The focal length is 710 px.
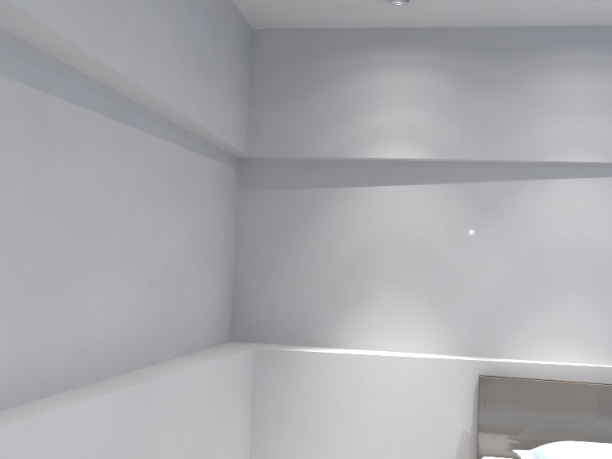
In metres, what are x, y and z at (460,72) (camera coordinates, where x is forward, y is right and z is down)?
(4.01, 0.87, -0.88)

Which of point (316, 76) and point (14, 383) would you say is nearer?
point (14, 383)

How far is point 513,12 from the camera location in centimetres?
378

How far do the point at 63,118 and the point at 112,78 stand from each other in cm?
27

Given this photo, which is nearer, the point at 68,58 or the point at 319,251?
the point at 68,58

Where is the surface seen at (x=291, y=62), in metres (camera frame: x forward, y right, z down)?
(4.18, -0.08, -0.97)

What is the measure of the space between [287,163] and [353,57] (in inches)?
28.4

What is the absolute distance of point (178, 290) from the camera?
3.42 metres

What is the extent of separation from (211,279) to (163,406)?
1126 millimetres

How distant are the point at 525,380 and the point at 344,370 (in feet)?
3.14

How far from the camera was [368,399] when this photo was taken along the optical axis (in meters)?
3.87

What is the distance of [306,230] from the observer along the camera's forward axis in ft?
13.8

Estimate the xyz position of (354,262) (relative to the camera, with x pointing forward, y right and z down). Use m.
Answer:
(4.14, 0.28, 0.19)

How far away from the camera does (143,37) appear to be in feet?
8.75

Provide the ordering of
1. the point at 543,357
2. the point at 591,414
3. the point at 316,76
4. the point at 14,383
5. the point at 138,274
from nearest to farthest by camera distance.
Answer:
the point at 14,383 < the point at 138,274 < the point at 591,414 < the point at 543,357 < the point at 316,76

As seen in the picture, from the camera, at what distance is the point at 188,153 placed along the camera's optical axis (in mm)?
3495

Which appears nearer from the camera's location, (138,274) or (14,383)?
(14,383)

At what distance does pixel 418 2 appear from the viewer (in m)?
3.69

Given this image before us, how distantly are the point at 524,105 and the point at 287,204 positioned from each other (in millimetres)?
1452

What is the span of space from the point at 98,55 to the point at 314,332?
7.53ft

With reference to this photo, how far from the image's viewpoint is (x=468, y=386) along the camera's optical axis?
3.83m

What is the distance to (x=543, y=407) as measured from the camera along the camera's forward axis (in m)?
3.67

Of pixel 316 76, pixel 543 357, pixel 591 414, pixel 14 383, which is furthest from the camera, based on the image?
pixel 316 76
